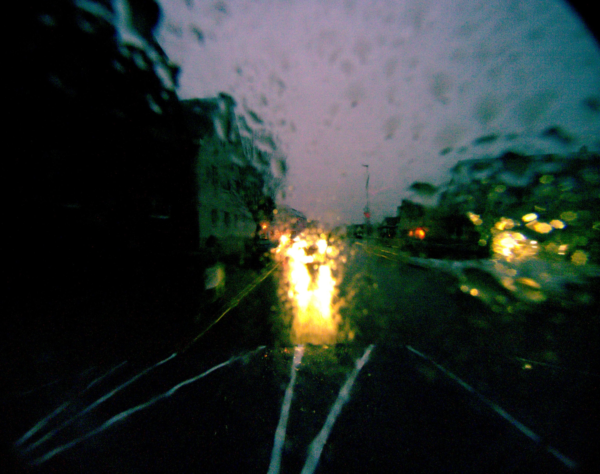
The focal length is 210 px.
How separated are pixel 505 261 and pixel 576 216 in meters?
15.7

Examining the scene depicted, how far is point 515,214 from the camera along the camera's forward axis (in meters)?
23.1

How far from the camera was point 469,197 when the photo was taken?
3019 centimetres

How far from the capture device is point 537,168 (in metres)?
22.2

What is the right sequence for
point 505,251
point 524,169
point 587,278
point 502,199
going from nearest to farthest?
point 587,278 → point 505,251 → point 502,199 → point 524,169

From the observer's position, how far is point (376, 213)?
21.2 m

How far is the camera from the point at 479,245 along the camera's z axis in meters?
14.1

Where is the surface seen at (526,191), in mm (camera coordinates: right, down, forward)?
(23497, -5014, 21930)

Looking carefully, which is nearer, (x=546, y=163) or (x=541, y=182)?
(x=541, y=182)

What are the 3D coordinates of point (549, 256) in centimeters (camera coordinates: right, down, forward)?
(1619, 111, 1376)

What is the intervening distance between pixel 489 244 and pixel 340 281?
11.8 m

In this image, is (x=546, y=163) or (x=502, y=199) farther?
(x=502, y=199)

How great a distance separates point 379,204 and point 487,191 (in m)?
18.3

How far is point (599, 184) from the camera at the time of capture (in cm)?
1852

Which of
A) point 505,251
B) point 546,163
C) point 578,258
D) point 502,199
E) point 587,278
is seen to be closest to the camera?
point 587,278

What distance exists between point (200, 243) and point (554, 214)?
98.2ft

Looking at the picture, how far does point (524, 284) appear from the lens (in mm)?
6296

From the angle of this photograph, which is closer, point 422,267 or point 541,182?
point 422,267

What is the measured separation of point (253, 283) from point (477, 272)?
911 cm

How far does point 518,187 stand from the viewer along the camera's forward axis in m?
22.5

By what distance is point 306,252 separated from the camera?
13956 mm

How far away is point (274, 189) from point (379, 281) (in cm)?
679

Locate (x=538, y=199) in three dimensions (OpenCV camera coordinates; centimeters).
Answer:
(2316, -387, 2056)
